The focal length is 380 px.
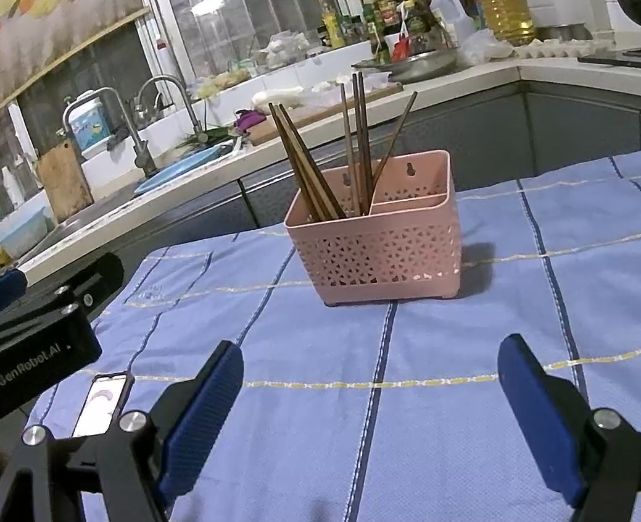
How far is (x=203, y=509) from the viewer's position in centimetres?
25.2

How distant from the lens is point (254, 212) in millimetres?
835

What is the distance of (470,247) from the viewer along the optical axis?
412mm

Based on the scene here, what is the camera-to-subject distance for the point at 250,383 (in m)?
0.35

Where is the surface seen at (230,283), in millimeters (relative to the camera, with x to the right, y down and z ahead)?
(-127, 32, 525)

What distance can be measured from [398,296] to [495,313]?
0.329 ft

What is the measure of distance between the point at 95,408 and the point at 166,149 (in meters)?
1.04

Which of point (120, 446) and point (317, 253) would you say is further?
point (317, 253)

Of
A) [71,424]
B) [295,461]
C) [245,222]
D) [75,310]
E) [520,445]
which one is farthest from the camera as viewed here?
[245,222]

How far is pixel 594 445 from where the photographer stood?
58mm

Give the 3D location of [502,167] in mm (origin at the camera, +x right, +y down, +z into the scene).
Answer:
(475, -247, 895)

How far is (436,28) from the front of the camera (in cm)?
102.6

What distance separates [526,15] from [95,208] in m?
1.53

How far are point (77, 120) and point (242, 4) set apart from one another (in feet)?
2.55

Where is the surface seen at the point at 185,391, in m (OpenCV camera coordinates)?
(-0.036, 0.034, 0.091)

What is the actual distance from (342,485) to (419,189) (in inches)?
11.83

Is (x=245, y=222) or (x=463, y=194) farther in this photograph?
(x=245, y=222)

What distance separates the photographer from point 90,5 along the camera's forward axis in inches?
38.63

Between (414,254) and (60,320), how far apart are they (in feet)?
0.96

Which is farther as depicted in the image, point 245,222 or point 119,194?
point 119,194

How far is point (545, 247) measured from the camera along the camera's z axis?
0.36 meters

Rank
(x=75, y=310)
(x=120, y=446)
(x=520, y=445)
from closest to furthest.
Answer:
(x=120, y=446)
(x=75, y=310)
(x=520, y=445)

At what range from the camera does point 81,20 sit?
3.278ft
